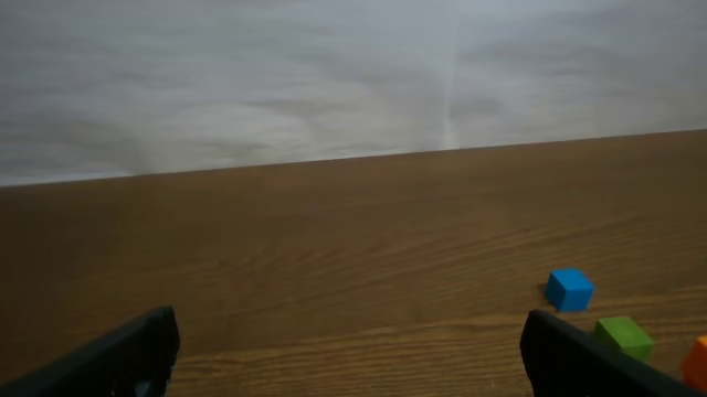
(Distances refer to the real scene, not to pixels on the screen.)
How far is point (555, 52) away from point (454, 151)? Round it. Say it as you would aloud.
twenty-three centimetres
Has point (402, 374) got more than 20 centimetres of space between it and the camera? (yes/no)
yes
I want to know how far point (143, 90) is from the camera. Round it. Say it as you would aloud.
fifty-four centimetres
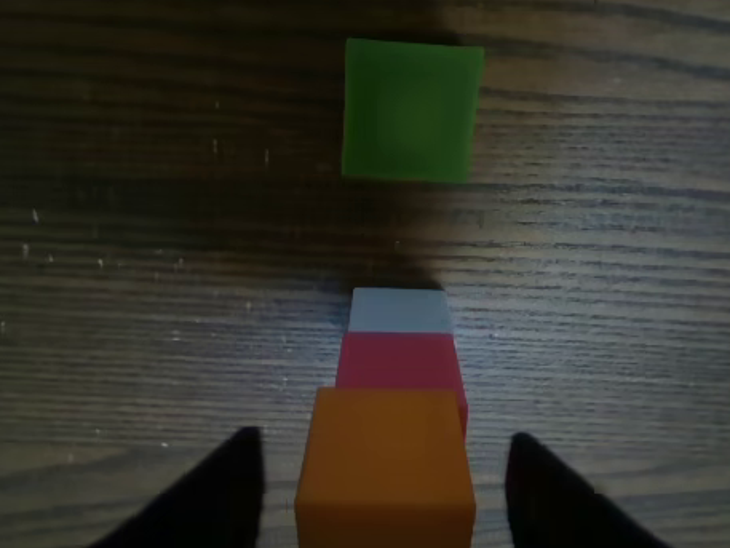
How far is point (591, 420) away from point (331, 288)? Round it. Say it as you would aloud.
nine centimetres
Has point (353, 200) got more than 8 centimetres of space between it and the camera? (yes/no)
yes
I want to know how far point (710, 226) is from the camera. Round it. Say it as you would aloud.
thirteen centimetres
